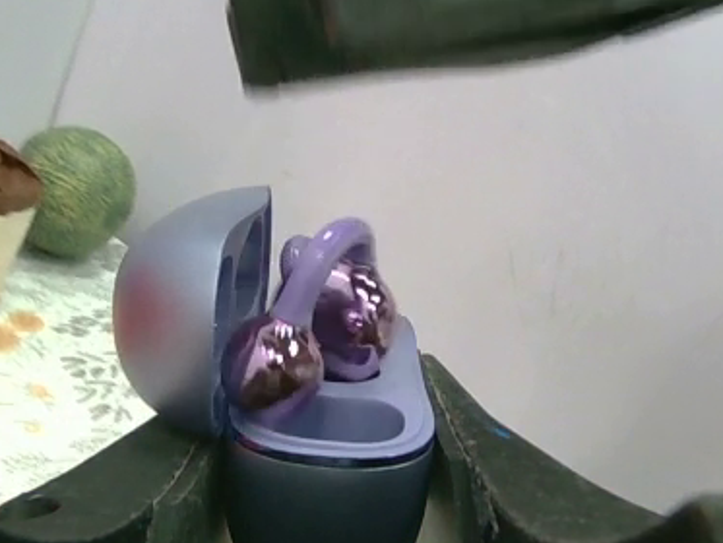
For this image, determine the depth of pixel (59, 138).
67.8 cm
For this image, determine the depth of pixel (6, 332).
58.7 cm
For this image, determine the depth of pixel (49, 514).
7.0 cm
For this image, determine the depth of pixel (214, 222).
9.7 cm
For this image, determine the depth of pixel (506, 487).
8.1 cm
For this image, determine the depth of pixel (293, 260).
11.5 cm
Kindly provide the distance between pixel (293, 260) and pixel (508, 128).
61.1 cm
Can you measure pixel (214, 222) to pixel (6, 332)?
55.8 cm
